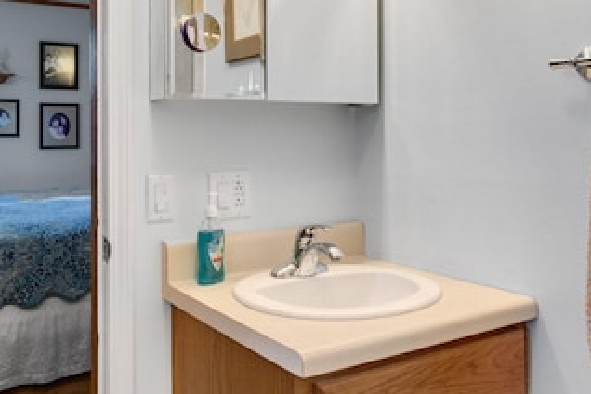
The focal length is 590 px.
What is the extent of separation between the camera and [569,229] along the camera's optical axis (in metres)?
1.32

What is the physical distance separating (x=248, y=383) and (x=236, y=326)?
117 millimetres

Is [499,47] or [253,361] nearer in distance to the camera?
[253,361]

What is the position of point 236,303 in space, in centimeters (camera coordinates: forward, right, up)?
(128, -13, -22)

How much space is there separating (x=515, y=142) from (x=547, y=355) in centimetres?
47

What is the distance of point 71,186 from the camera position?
5.10 metres

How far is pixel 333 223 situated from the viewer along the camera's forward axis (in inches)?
68.8

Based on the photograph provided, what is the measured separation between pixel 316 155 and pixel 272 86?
312 millimetres

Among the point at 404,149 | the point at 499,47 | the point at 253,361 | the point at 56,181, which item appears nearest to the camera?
the point at 253,361

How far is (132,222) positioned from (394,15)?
35.8 inches

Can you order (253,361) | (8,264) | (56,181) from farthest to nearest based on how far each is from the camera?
(56,181) > (8,264) > (253,361)

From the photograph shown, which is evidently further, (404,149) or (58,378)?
(58,378)

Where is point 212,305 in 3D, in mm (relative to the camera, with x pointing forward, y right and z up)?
(1264, -180, -227)

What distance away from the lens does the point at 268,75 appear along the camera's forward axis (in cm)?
147

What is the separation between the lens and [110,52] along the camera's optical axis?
131 centimetres

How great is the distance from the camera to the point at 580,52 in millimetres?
1234

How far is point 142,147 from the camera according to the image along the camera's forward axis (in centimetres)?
138

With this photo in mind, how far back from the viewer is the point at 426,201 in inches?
63.4

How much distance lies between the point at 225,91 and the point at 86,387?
2073 millimetres

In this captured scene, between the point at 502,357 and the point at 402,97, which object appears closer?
the point at 502,357

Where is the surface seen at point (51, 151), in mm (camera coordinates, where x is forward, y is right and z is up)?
(5092, -2231, 410)

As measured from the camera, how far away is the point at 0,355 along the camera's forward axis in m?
2.68

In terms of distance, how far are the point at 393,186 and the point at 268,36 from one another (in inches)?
22.0
